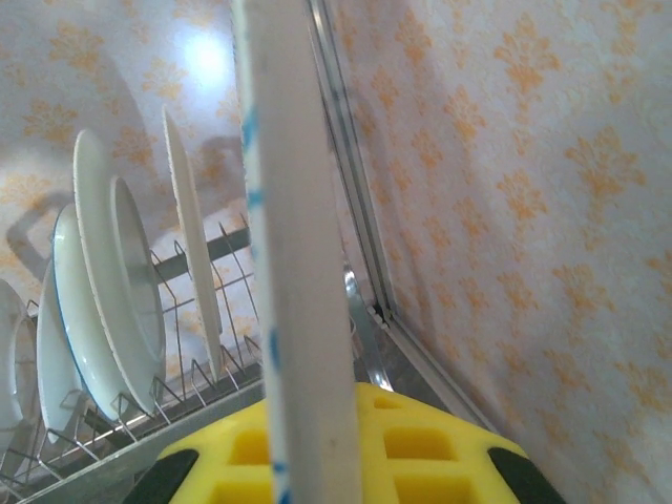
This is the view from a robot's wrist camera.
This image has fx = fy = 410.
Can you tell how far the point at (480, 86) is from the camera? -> 346 mm.
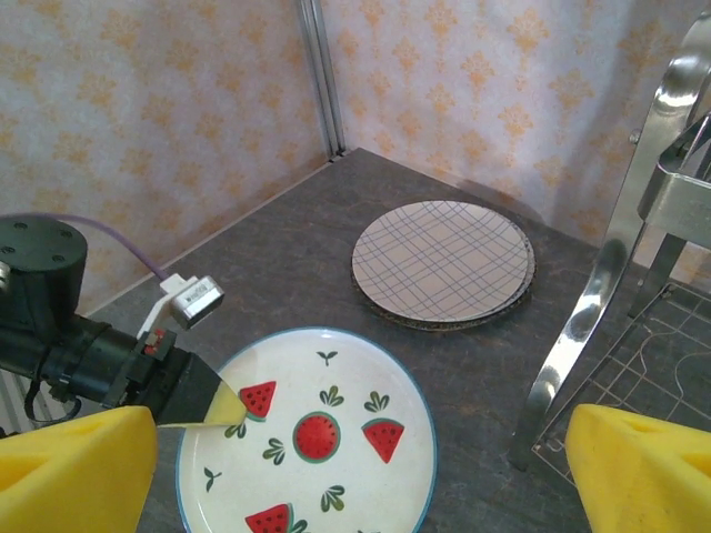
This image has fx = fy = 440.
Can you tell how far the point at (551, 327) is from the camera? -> 567 mm.
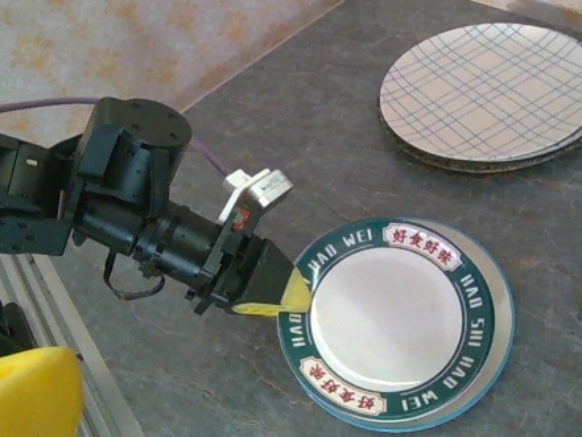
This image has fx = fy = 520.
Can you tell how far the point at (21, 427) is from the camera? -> 84 mm.
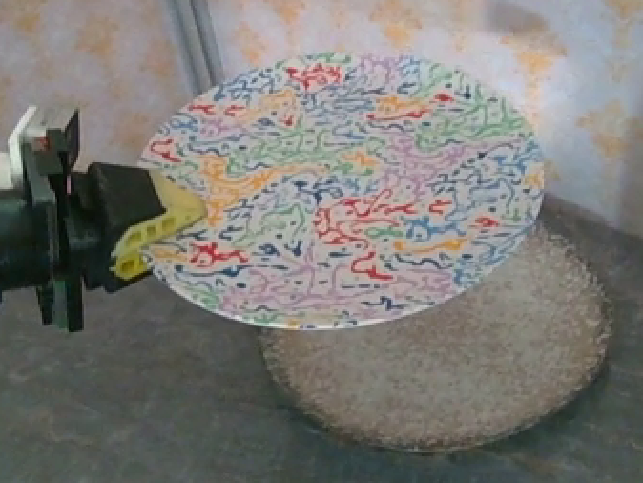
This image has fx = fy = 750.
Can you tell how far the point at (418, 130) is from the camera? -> 476 mm.
